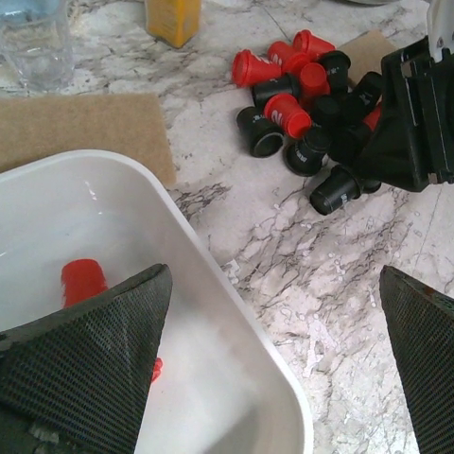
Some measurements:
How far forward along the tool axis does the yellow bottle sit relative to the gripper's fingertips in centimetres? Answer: 29.8
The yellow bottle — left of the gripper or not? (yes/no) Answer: yes
